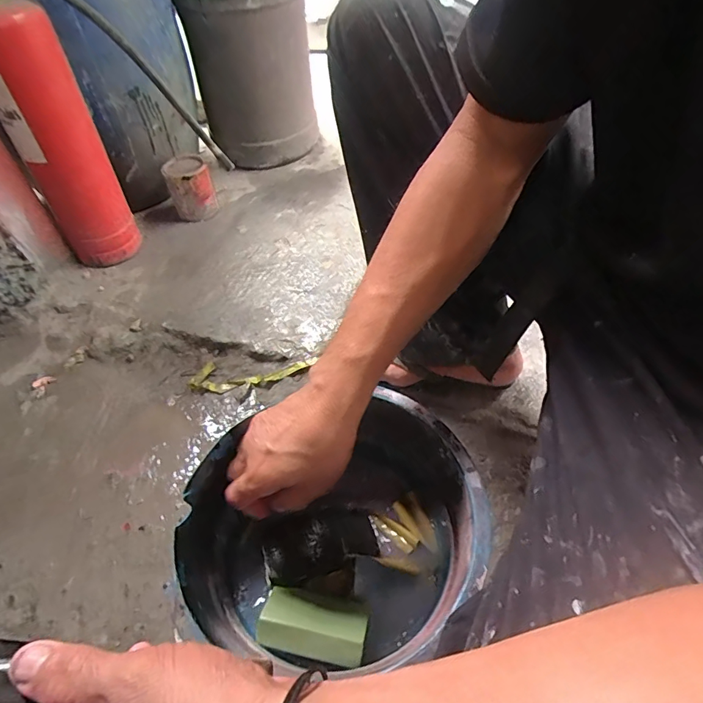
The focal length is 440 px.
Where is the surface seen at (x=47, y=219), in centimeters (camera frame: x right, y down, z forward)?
(-53.2, -23.1, 77.8)

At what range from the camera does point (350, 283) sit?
2.780 ft

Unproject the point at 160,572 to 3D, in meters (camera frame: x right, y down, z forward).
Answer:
(-0.243, 0.282, 0.568)

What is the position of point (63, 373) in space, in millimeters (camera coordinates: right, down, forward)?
(-488, 37, 755)

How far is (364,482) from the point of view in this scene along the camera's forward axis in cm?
50.6

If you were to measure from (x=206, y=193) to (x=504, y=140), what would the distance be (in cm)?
78.5

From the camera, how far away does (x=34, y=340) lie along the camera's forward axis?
2.595 ft

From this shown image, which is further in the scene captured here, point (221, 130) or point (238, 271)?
point (221, 130)

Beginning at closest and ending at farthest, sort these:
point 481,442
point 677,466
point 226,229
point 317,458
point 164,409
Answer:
point 677,466, point 317,458, point 481,442, point 164,409, point 226,229

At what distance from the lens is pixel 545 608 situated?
0.831 feet

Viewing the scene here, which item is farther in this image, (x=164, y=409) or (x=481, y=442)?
(x=164, y=409)

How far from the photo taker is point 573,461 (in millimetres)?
299

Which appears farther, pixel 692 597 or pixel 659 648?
pixel 692 597

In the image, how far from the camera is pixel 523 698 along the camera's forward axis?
0.18 metres

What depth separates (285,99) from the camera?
3.447ft

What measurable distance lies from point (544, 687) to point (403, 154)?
0.43 metres

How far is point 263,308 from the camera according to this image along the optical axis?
822 mm

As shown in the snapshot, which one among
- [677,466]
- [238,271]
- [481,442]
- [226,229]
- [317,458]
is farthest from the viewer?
[226,229]

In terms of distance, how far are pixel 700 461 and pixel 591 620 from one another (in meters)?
0.12

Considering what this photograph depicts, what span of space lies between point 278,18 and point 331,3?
61.58 inches

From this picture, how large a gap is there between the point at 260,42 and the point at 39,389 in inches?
31.33

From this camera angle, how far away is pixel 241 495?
15.28 inches

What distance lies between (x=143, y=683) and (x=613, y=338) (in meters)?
0.33
